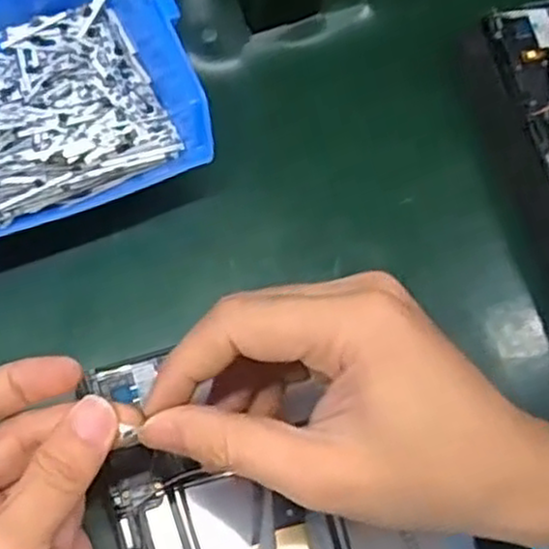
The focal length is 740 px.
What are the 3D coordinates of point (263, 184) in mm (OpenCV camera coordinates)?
(-7, -47, 397)

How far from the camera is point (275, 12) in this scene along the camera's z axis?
1.311ft

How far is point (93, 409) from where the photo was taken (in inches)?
9.98

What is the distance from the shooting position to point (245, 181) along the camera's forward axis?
0.394 m

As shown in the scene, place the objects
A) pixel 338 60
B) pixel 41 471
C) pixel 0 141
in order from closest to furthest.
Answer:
pixel 41 471, pixel 0 141, pixel 338 60

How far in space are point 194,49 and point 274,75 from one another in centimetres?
4.6

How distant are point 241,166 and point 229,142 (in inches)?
0.56

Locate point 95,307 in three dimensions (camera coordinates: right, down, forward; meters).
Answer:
(-0.090, 0.017, 0.364)

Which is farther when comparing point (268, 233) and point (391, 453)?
point (268, 233)

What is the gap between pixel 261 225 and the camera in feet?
1.269

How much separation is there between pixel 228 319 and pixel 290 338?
0.021 metres

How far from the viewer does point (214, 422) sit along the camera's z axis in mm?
250

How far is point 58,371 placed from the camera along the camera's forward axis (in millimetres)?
263

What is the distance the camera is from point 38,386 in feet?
0.858

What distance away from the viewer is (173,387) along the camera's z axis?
0.247m

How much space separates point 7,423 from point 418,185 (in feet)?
0.791

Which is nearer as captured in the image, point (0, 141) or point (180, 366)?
point (180, 366)

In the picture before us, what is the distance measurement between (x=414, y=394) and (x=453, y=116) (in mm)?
217

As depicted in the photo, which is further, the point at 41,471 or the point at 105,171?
the point at 105,171

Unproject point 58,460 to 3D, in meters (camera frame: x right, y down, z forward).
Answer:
(-0.072, 0.062, 0.239)

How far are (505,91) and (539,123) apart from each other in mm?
26

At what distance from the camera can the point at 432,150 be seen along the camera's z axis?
15.98 inches

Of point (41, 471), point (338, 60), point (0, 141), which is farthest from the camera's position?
point (338, 60)
